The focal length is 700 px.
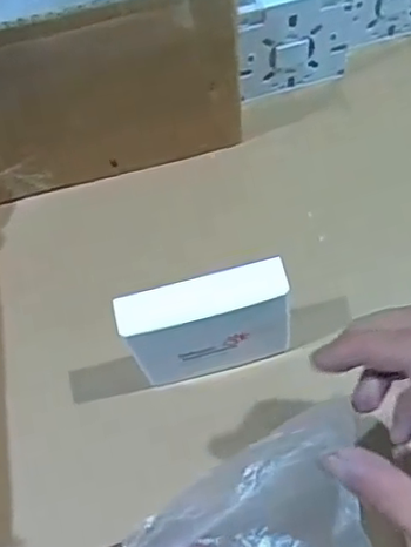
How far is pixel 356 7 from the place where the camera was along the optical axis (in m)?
0.487

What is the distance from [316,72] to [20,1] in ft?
0.688

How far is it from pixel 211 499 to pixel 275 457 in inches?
1.37

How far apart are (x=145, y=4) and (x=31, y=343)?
21.2cm

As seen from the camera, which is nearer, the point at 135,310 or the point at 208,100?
the point at 135,310

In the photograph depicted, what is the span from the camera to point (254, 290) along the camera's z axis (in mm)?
349

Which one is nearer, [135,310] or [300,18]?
[135,310]

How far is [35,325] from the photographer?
445 millimetres

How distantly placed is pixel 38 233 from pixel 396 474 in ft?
0.978

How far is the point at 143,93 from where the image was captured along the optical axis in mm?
436

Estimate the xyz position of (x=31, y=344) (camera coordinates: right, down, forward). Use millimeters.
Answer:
(-106, 43, 440)

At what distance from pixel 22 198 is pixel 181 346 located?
0.184 meters

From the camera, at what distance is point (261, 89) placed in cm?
50.2

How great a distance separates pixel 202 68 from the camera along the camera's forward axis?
0.423 metres

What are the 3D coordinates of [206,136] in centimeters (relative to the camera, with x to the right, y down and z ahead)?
(0.1, -9.3, 47.3)

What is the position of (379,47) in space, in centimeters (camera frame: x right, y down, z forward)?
(13.3, -17.3, 52.1)

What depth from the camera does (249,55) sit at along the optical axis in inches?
18.54

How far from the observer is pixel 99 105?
0.437 meters

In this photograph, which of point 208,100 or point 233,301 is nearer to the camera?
point 233,301

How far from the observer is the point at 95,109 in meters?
0.439

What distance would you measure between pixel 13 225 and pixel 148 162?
10.1 centimetres
